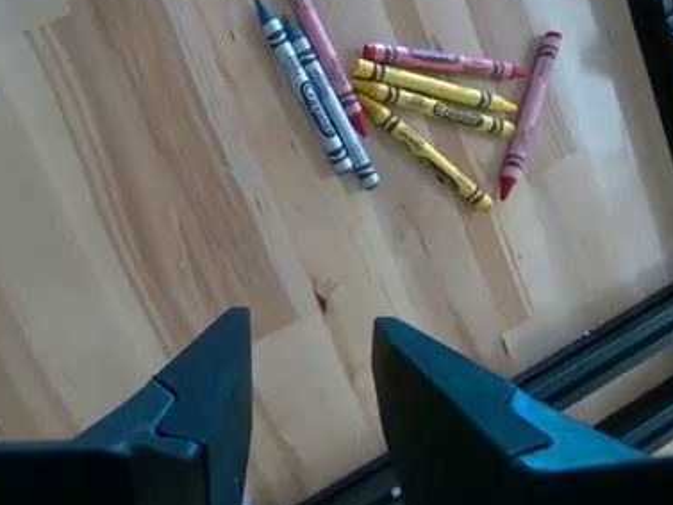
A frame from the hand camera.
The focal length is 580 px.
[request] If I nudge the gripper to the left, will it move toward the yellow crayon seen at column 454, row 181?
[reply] no
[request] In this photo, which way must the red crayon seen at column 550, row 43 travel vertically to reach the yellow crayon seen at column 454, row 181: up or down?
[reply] down
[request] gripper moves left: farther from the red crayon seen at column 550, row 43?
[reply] yes
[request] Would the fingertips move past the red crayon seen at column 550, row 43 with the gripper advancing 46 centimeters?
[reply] yes
